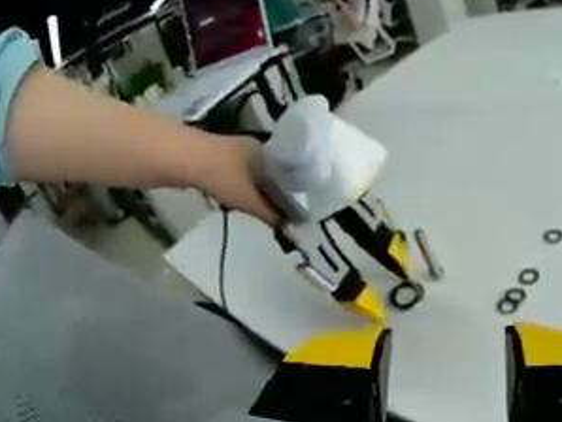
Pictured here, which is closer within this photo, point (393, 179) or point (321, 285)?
point (321, 285)

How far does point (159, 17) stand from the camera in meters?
5.02

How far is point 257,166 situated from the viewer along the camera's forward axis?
299mm

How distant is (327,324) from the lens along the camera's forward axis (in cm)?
39.4

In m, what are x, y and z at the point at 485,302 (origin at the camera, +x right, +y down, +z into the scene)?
(0.171, 0.085, 0.310)

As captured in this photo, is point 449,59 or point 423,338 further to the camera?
point 449,59

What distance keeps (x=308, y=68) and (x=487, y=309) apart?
2.63 meters

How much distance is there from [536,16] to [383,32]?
1792 millimetres

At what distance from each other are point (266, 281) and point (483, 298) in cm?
26.9

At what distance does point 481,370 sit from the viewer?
0.866ft

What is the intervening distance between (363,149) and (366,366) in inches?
7.64

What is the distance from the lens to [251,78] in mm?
790

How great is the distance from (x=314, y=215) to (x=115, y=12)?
20.206 feet

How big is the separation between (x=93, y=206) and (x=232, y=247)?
4042 millimetres

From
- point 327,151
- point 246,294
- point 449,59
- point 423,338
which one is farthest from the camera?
point 449,59

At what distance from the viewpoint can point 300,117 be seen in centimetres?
24.4

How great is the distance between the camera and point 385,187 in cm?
54.1

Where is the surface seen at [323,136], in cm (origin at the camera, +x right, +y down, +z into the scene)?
(2.6, -4.6, 24.4)

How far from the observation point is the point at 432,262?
0.36m

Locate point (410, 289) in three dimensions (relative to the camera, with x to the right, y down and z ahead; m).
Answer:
(0.122, 0.078, 0.371)

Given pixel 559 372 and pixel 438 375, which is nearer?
pixel 559 372

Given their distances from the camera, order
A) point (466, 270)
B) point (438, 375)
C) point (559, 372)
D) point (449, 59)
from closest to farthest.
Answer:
1. point (559, 372)
2. point (438, 375)
3. point (466, 270)
4. point (449, 59)

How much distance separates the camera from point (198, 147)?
0.31 meters
